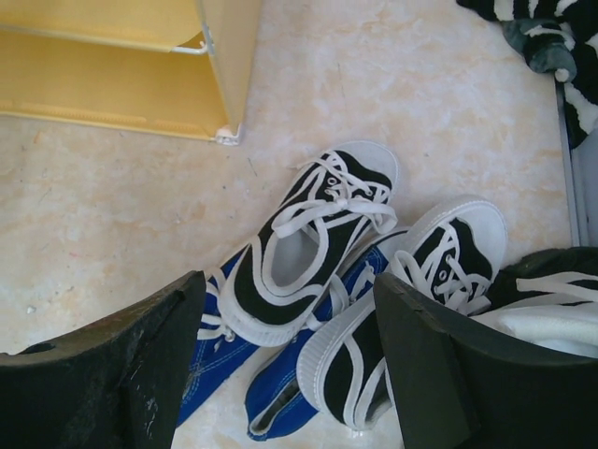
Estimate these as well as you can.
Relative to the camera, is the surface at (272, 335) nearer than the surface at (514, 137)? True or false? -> true
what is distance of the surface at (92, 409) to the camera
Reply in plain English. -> Its depth is about 63mm.
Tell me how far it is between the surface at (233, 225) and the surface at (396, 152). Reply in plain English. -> Roughly 207mm in a straight line.
